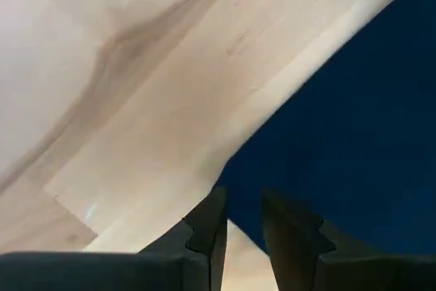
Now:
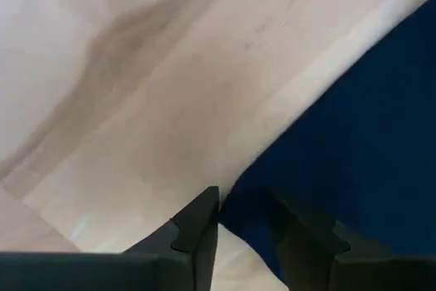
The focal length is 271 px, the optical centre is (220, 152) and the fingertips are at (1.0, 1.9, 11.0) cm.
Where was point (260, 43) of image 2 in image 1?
[240, 50]
